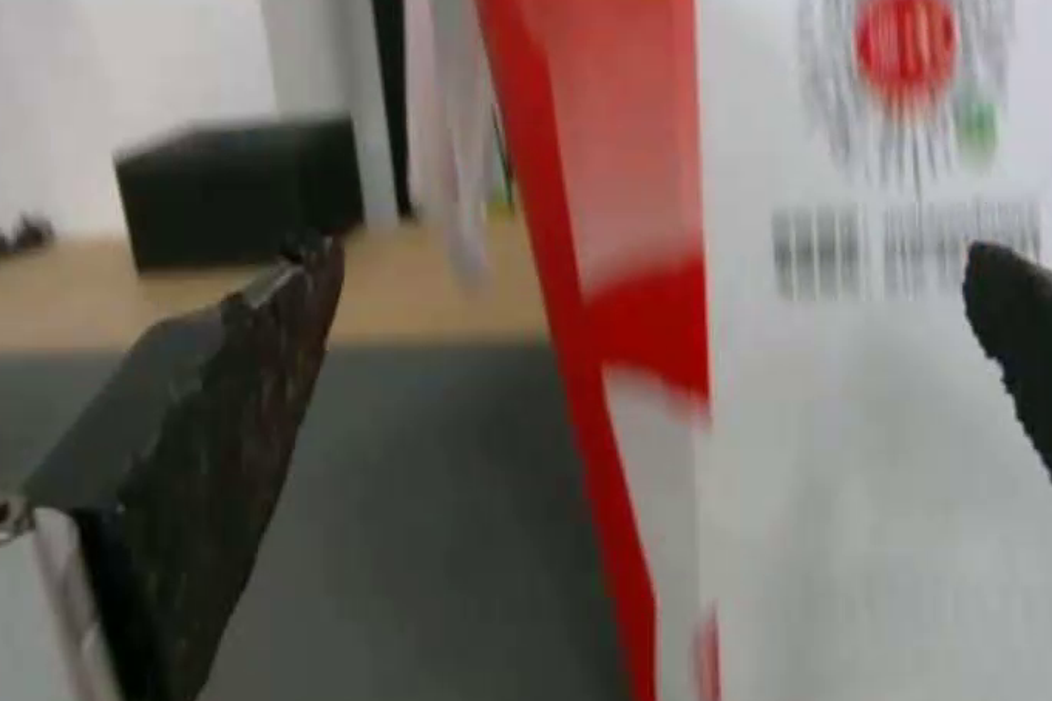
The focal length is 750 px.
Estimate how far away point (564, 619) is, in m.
0.339
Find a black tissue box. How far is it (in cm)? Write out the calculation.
Location: (213, 192)
Endpoints: (123, 206), (359, 180)
Size in pixels = sqrt((359 - 123)^2 + (206 - 180)^2) = 237 px
Physical size: about 23.2 cm
Depth = focal length * physical size / size in pixels = 750 * 23.2 / 237 = 73.4 cm
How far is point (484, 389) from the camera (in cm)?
51.3
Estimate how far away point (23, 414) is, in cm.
53.8
